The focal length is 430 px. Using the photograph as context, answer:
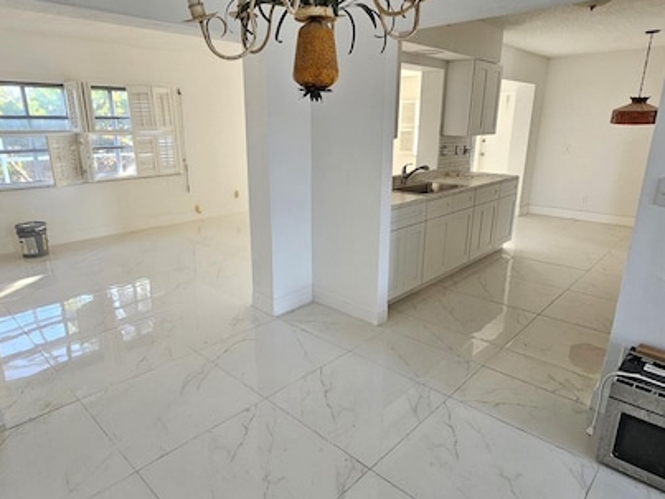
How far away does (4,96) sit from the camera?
477 centimetres

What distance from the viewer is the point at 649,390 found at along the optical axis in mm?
1809

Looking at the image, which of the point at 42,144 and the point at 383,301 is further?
the point at 42,144

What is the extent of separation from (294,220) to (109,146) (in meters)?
3.74

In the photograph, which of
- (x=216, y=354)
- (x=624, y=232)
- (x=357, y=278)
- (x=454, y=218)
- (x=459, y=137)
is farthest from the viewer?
(x=624, y=232)

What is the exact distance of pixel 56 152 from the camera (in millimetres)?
5216

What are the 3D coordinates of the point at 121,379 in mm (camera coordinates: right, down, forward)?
(-1261, 770, 2528)

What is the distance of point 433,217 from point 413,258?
0.41 metres

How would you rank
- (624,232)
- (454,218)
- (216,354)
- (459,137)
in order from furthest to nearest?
(624,232)
(459,137)
(454,218)
(216,354)

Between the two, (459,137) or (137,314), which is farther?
(459,137)

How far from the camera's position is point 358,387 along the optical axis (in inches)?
98.7

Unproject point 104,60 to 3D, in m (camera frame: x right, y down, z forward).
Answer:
(-2.90, -2.39, 5.40)

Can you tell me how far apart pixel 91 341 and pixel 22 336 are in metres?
0.54

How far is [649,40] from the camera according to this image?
210 inches

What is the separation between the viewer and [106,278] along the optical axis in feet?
13.9

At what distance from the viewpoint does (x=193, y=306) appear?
3546 mm

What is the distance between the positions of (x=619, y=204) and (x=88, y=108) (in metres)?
7.37

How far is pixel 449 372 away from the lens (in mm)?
2668

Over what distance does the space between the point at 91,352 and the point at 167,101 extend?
14.1 feet

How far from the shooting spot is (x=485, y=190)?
14.5 ft

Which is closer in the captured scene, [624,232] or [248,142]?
[248,142]

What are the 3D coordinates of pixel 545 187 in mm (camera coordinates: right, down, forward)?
(3387, -990, 7111)

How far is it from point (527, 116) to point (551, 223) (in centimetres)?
163
